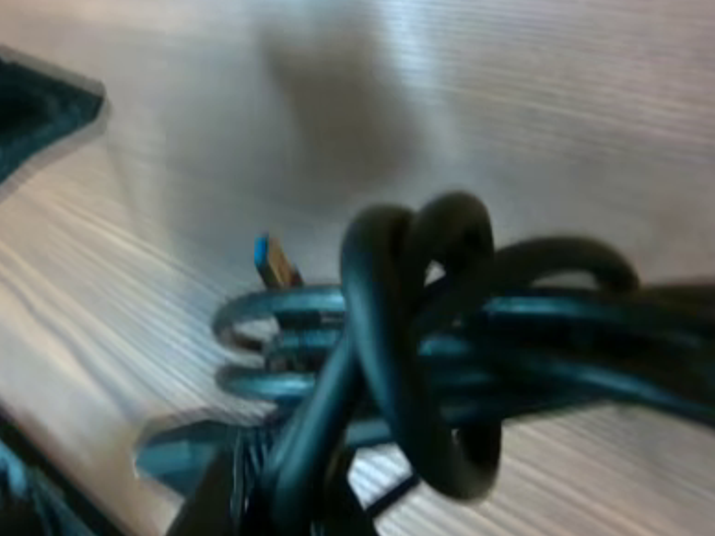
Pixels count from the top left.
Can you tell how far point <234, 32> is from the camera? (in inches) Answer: 13.1 in
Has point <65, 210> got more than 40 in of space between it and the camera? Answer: no
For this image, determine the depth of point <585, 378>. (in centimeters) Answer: 10.0 cm
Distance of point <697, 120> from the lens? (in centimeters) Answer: 22.6 cm
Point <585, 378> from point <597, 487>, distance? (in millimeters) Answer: 181 mm
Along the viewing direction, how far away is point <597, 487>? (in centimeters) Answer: 25.5 cm
